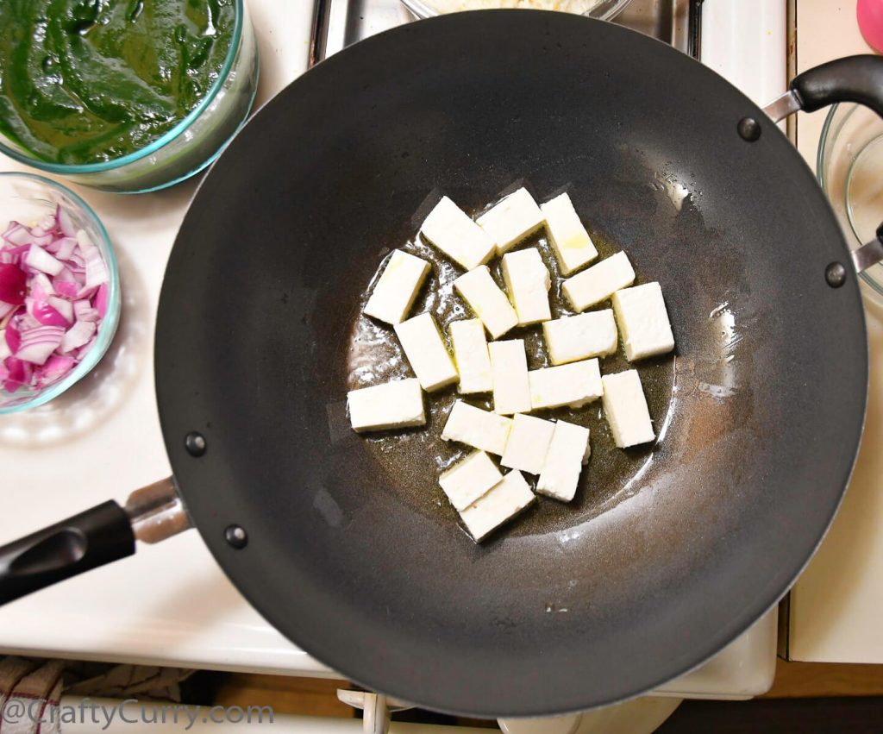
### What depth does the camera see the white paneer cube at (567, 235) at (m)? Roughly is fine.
0.47 metres.

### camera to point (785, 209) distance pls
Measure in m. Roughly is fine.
0.44 metres.

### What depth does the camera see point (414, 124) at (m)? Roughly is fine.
0.46 metres.

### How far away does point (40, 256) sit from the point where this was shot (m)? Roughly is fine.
0.46 metres.

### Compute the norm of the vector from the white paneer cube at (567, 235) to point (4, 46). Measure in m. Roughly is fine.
0.27 metres.

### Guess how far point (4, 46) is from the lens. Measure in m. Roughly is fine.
0.44 metres.

